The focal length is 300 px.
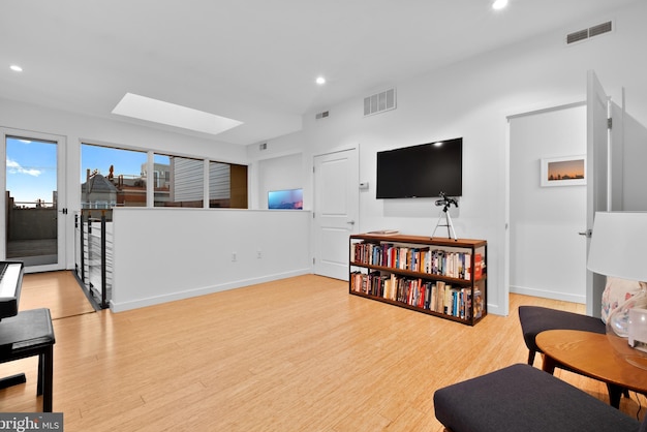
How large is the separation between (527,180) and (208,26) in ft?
13.0

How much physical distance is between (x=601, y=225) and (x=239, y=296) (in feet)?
11.5

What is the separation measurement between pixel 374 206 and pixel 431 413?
288cm

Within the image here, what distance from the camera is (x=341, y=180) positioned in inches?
183

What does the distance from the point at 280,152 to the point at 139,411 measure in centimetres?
582

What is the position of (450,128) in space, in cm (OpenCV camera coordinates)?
(146, -101, 350)

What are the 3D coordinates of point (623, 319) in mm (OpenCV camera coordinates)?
(1285, 444, 1303)

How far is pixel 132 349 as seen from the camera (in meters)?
2.33

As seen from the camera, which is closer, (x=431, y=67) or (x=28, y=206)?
(x=431, y=67)

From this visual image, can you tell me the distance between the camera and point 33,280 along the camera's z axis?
178 inches

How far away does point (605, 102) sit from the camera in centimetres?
237

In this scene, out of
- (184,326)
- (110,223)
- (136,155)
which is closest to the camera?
(184,326)

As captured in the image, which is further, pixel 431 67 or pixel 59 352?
pixel 431 67

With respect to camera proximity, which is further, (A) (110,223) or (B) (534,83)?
(A) (110,223)

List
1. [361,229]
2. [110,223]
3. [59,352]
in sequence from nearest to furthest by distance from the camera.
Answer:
[59,352], [110,223], [361,229]

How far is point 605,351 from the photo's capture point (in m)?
1.28

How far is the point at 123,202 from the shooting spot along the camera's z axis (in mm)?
6029

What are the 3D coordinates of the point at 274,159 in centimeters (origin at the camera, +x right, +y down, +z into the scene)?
(-120, -138, 744)

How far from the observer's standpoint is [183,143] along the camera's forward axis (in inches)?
262

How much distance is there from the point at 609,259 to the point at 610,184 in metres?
1.72

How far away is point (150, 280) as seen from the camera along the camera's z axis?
341 cm

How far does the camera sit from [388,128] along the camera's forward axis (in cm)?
407

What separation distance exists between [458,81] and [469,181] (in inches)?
45.5
